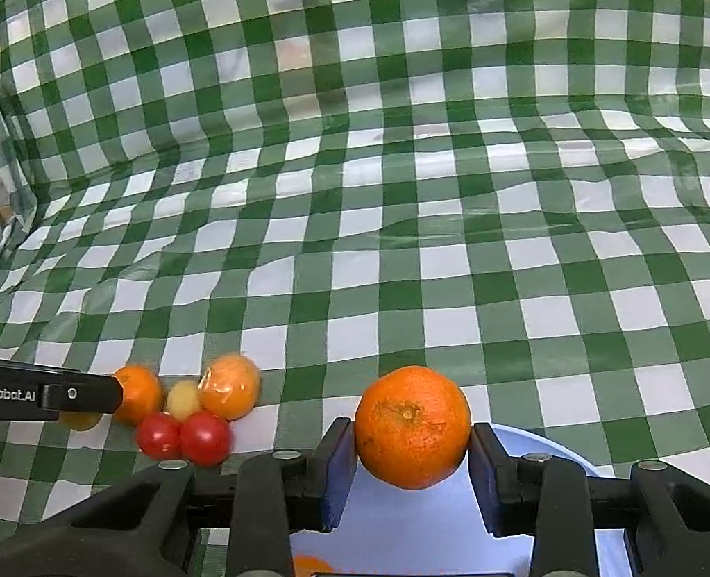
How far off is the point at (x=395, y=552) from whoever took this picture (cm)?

22.4cm

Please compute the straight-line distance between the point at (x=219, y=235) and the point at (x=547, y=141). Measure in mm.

294mm

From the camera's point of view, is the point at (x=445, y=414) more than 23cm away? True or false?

false

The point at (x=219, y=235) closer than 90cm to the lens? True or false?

true

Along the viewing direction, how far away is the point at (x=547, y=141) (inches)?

16.7in

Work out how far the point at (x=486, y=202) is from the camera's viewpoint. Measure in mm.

387mm

